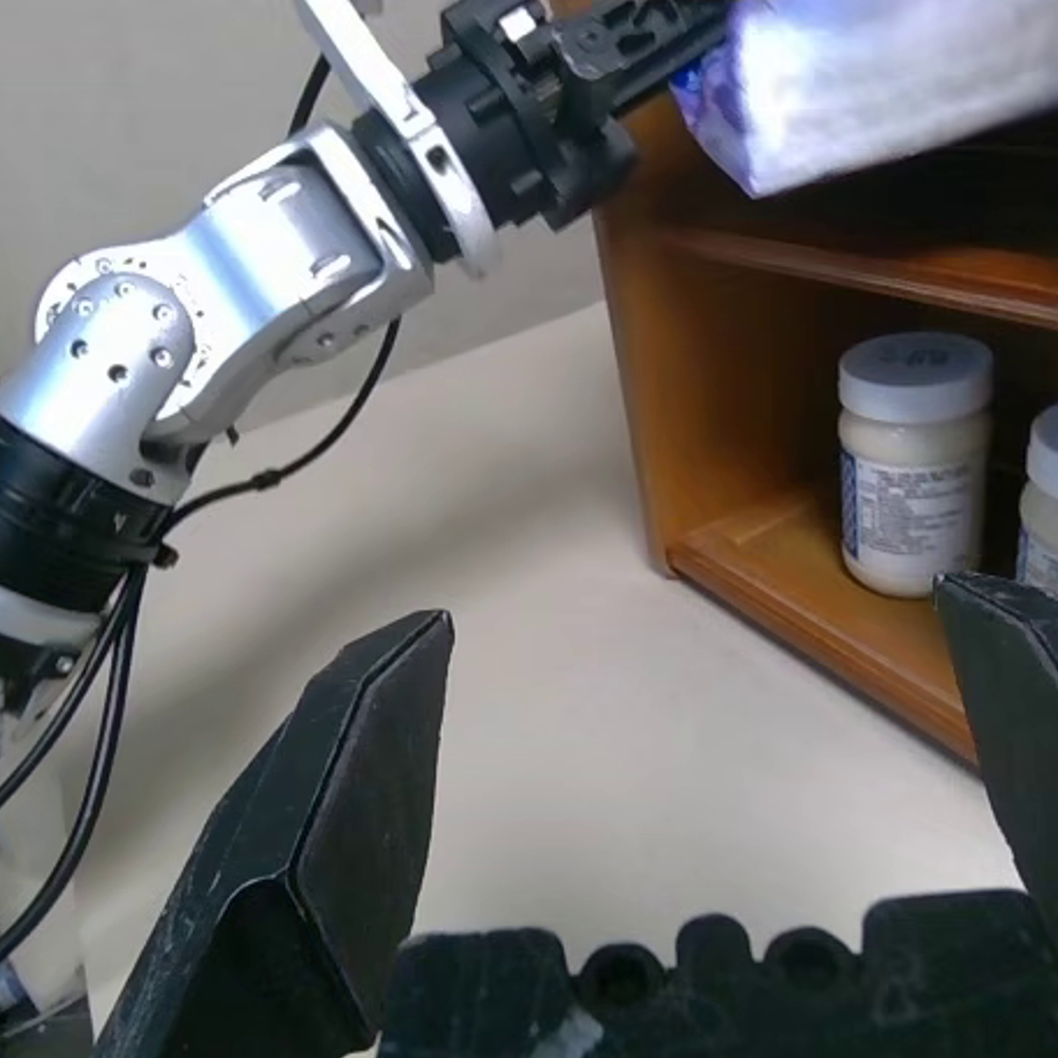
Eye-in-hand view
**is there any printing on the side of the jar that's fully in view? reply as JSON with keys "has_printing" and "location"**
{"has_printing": true, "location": "label"}

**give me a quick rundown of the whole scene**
A silver and black robot arm reaches in from the left, holding a shiny white and purple package at the top right. Below the package is a brown wooden shelf unit with two white-lidded jars on its lower level, one cut off by the frame edge. Two black gripper fingers are open in the foreground over a pale tabletop.

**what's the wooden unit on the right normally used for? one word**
Storage

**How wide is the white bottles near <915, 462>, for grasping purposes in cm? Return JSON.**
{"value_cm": 5.1}

